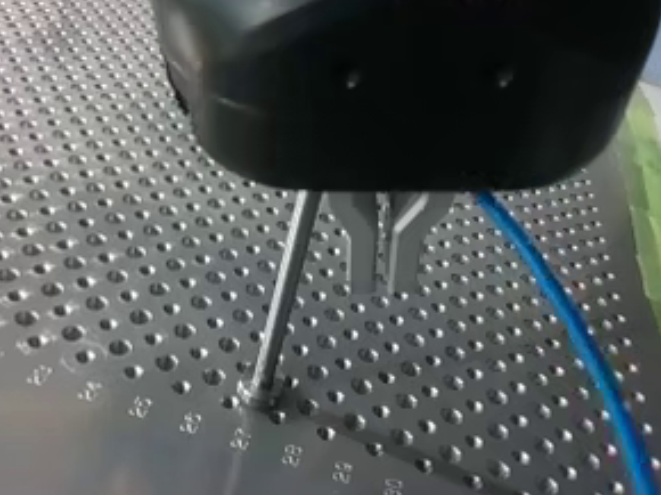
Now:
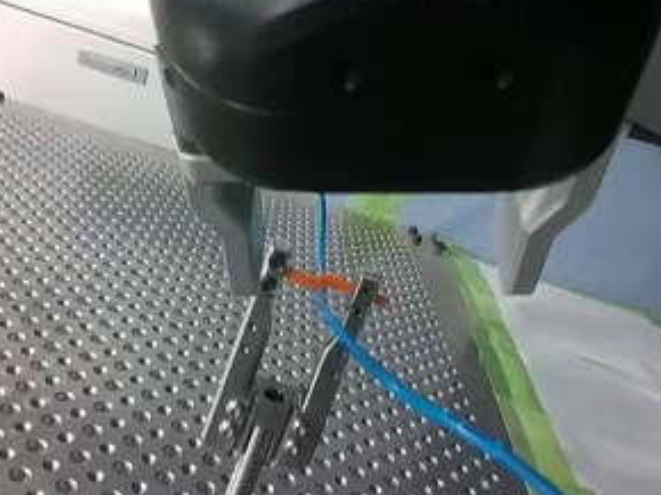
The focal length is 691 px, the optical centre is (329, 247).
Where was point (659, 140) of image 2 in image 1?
out of view
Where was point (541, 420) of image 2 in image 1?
out of view
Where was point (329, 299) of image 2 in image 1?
hidden
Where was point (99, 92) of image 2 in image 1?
out of view
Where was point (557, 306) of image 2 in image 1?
out of view
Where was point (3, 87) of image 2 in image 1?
out of view
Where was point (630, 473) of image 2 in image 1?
out of view
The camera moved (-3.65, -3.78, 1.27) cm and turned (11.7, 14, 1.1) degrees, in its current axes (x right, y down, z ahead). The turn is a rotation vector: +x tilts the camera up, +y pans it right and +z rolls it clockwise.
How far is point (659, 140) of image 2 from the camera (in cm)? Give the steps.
Same point in image 1: out of view, so can't triangulate
Depth by eye ~ 132.5 cm
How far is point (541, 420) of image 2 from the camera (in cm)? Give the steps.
Same point in image 1: out of view, so can't triangulate
Depth by eye ~ 51.3 cm
